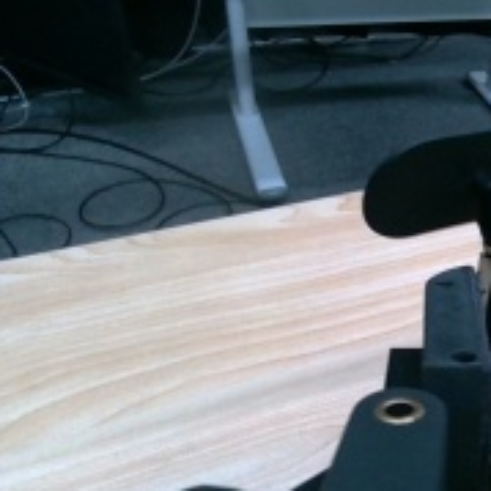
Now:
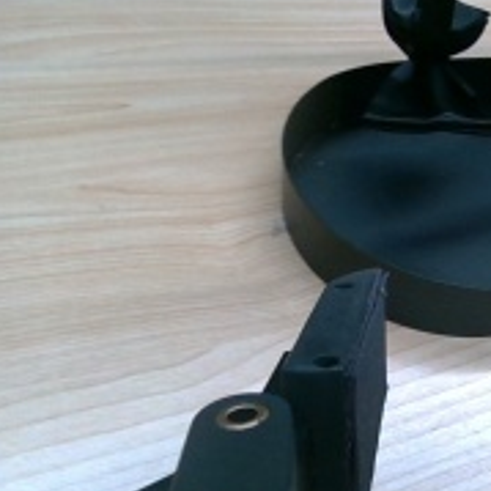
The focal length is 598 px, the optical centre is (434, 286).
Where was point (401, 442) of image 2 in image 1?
out of view
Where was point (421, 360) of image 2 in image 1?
out of view
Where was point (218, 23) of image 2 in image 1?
[229, 336]
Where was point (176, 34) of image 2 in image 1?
[184, 365]
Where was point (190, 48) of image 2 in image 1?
[199, 387]
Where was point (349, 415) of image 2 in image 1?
on the gripper
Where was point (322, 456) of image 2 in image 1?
on the gripper
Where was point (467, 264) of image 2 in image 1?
out of view
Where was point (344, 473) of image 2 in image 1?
on the gripper
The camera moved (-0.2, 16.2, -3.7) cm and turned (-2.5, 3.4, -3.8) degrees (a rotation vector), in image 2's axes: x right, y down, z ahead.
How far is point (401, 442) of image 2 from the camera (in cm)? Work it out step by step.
In image 1: out of view, so can't triangulate
Depth by eye ≈ 20.0 cm
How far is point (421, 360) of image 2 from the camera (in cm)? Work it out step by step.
In image 1: out of view, so can't triangulate
Depth by eye ≈ 22.4 cm
